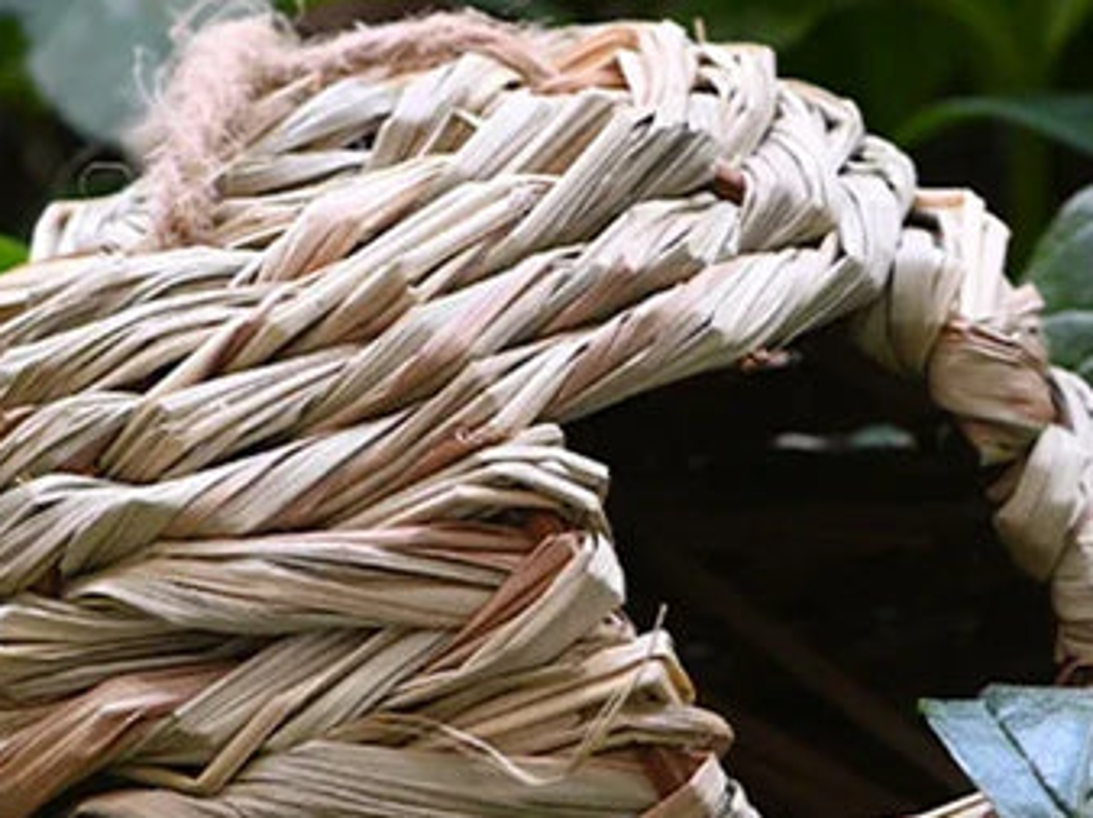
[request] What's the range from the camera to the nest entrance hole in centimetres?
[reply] about 46.9 cm
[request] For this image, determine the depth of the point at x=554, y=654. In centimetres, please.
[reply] about 39.3 cm
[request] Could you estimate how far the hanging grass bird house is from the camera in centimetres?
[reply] about 39.4 cm
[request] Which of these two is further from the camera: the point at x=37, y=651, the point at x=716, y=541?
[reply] the point at x=716, y=541
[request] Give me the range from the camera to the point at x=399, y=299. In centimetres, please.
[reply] about 40.5 cm
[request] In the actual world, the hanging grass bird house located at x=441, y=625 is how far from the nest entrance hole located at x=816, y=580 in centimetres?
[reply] about 8.3 cm
